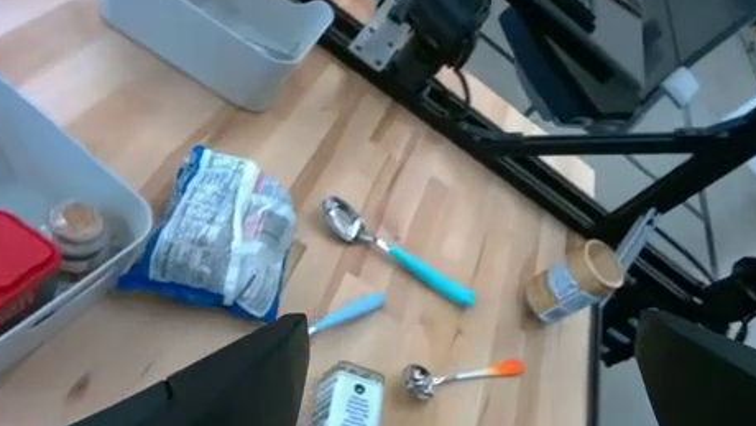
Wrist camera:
(1) In the real world, how wide is the snack bag, in centimetres?
Solution: About 9.7 centimeters across.
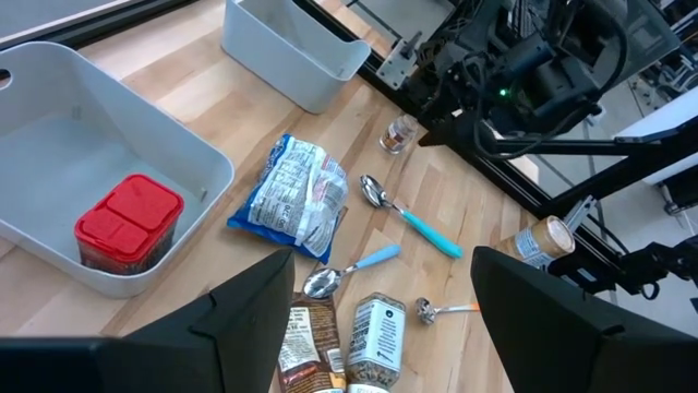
(2) In the real world, how wide is the red-lidded container, in centimetres?
Solution: About 7.7 centimeters across.
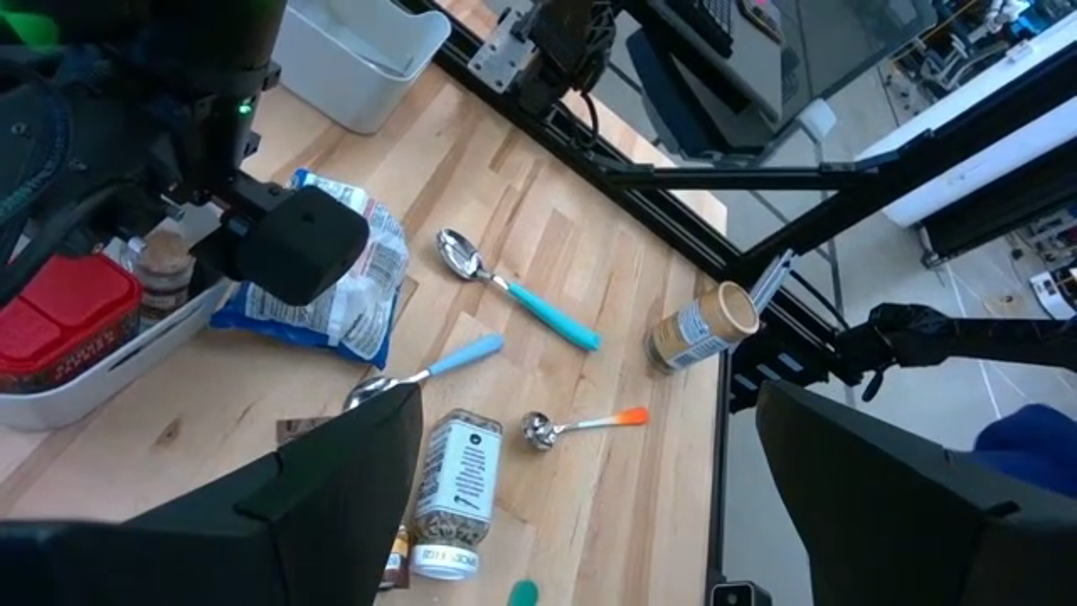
(3) In the real world, how wide is the spice jar at pixel [716, 322], in centimetres?
Solution: About 5.5 centimeters across.
